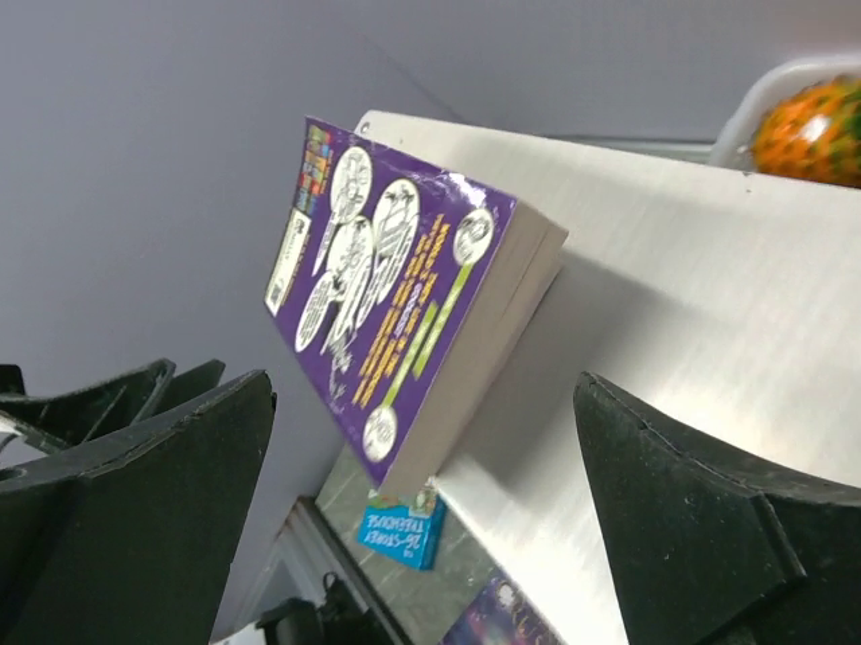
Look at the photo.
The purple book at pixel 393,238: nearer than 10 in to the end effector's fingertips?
yes
